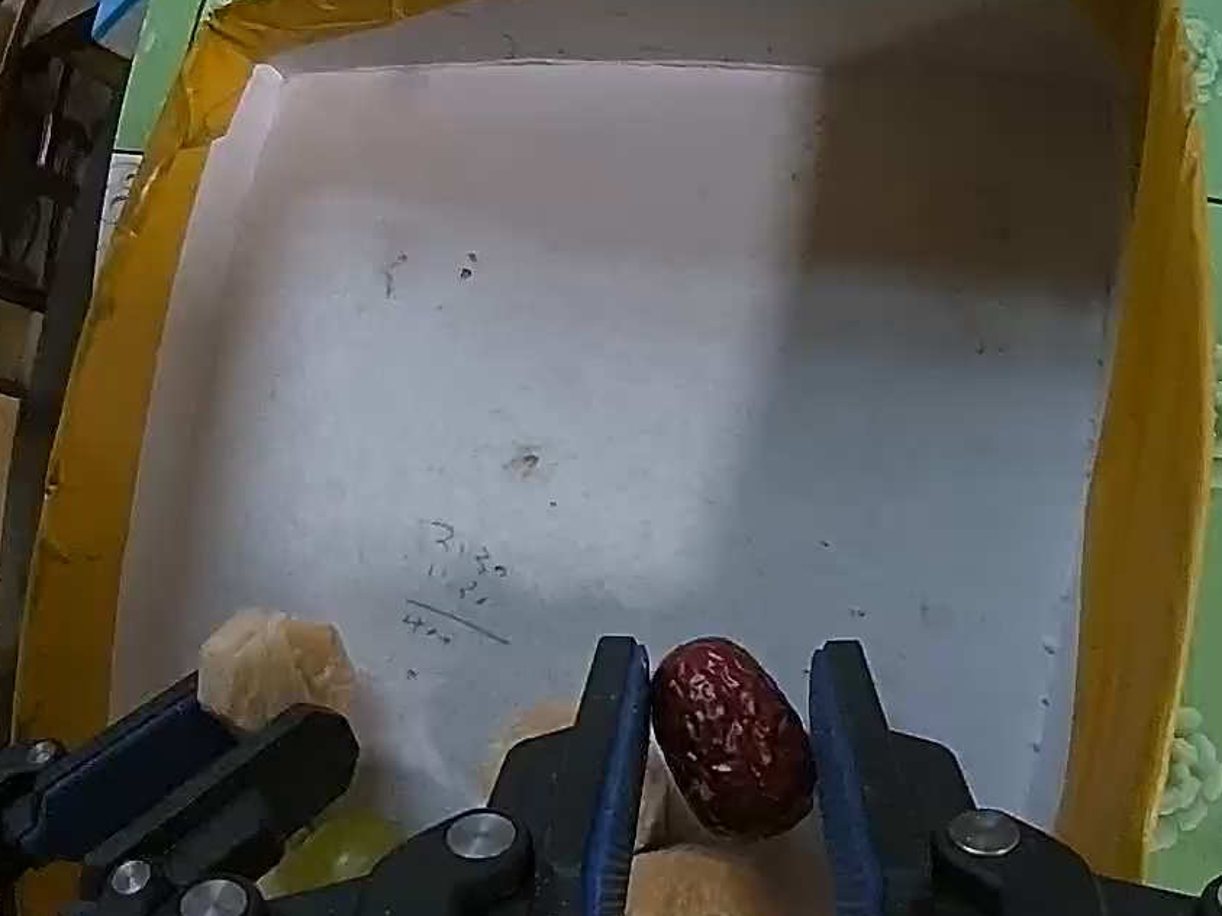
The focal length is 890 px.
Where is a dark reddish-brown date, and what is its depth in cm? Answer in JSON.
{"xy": [734, 738], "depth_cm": 11.5}
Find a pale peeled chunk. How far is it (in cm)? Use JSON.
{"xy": [258, 665], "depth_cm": 13.4}
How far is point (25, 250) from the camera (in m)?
1.295
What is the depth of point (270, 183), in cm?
17.6
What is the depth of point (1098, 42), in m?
0.115
